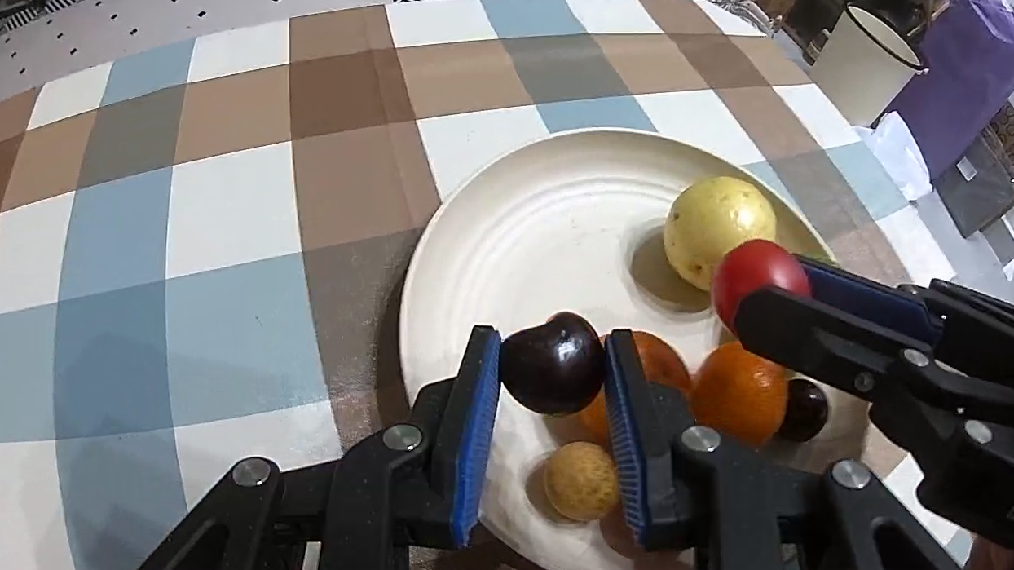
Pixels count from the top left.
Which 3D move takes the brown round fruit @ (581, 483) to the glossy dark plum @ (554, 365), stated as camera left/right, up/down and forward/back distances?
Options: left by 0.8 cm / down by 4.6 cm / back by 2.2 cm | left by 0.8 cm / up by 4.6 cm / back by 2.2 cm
left by 0.8 cm / up by 4.6 cm / back by 2.2 cm
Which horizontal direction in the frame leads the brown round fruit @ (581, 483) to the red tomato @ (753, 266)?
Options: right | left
right
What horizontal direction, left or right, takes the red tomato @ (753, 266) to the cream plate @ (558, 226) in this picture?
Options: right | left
left
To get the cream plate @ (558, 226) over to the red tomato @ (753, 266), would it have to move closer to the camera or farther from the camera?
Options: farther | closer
closer
